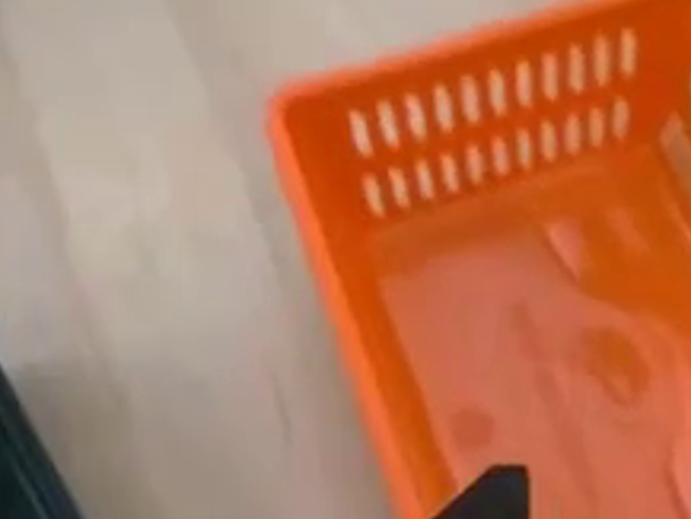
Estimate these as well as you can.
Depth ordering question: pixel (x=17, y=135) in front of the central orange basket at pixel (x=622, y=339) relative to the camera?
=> no
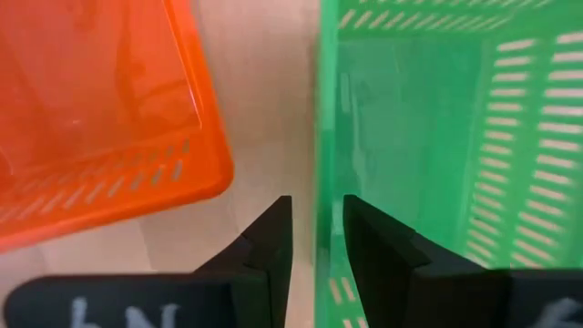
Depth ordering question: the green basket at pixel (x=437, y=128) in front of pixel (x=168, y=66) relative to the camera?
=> no
